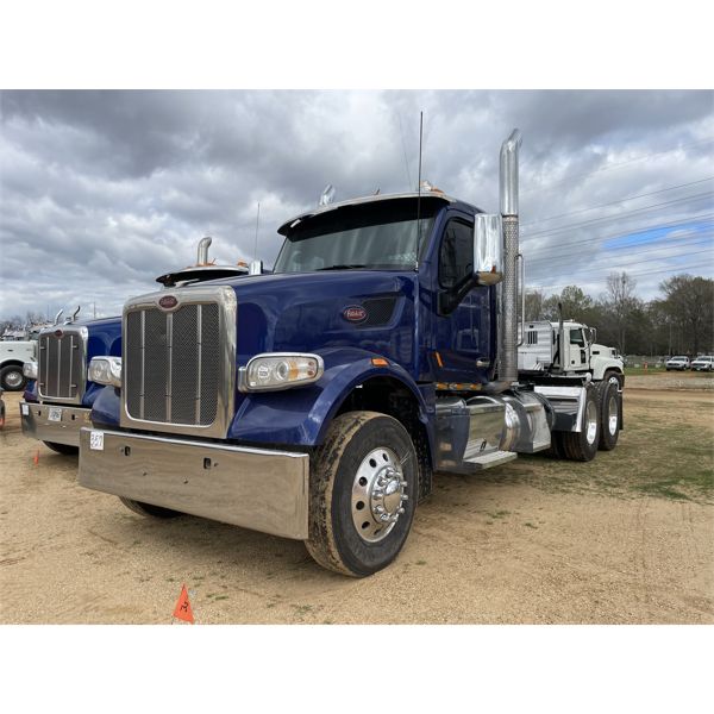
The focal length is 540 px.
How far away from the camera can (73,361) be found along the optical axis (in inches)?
271

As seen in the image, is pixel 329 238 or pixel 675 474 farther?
pixel 675 474

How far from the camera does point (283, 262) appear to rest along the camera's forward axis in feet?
17.3

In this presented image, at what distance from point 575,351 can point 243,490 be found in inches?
288

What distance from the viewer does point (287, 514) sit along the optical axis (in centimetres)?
295

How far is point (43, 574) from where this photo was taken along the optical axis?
3.49 m

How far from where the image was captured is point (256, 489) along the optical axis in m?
3.02

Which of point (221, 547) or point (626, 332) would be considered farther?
point (626, 332)

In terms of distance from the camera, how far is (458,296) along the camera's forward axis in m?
4.73

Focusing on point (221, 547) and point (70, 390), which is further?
point (70, 390)

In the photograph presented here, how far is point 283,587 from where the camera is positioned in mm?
3314

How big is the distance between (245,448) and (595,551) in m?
2.68

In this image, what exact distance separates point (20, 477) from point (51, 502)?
56.9 inches

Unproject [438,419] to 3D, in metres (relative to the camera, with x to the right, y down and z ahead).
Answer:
(0.67, 0.51, 4.48)

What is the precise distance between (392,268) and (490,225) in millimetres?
839

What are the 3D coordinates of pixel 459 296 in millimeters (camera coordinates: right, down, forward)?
(897, -524, 4738)

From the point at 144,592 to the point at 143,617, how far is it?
0.99ft

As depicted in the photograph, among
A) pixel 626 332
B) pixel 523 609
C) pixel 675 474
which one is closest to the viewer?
pixel 523 609

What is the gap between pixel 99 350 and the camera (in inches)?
269

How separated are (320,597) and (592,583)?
1687 mm

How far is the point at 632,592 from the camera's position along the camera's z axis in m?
3.27

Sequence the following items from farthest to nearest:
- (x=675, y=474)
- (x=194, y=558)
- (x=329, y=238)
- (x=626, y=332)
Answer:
(x=626, y=332), (x=675, y=474), (x=329, y=238), (x=194, y=558)

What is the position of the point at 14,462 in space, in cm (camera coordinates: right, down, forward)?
(-453, 139, 720)
